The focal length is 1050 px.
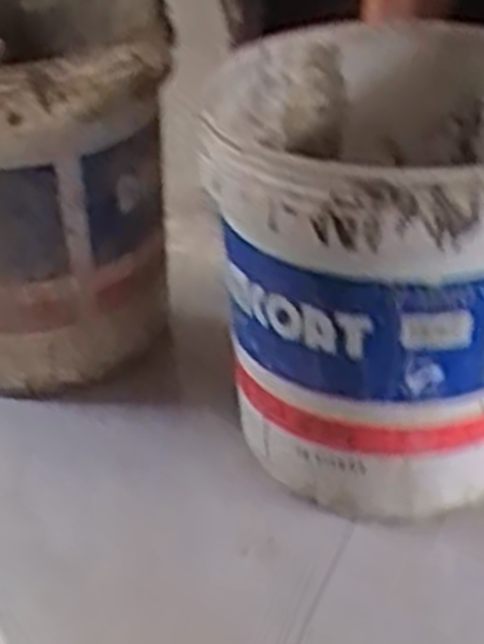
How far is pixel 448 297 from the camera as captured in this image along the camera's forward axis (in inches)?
29.59

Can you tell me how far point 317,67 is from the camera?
0.953m

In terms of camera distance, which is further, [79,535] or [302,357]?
[79,535]

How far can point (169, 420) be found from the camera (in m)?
1.014

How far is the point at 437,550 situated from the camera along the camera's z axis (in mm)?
861

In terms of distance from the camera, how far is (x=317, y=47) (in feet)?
3.121

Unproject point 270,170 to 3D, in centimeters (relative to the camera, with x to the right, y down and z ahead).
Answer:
(2.0, -10.1, 73.6)

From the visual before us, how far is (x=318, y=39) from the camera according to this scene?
952mm

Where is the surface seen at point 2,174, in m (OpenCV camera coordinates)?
(-0.202, -0.122, 0.924)

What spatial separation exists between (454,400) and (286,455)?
15.4 cm

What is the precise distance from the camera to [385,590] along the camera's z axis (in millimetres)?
825

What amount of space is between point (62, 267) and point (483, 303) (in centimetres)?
39.3

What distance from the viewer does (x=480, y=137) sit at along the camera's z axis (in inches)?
37.45

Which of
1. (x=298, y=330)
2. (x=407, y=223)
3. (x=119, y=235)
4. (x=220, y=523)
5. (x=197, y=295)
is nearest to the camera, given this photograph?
(x=407, y=223)

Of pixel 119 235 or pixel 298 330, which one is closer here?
pixel 298 330

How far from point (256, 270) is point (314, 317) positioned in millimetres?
58

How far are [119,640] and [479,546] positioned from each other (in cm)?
30.9

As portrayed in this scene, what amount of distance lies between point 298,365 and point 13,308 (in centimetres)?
32.0

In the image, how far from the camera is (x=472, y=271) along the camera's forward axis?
0.728 m

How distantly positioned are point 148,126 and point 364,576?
17.83 inches

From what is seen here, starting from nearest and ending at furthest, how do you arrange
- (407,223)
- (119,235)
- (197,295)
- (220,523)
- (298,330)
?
(407,223) → (298,330) → (220,523) → (119,235) → (197,295)

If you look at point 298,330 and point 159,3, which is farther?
point 159,3

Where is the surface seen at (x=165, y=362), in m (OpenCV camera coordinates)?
(-0.082, 0.045, 1.143)
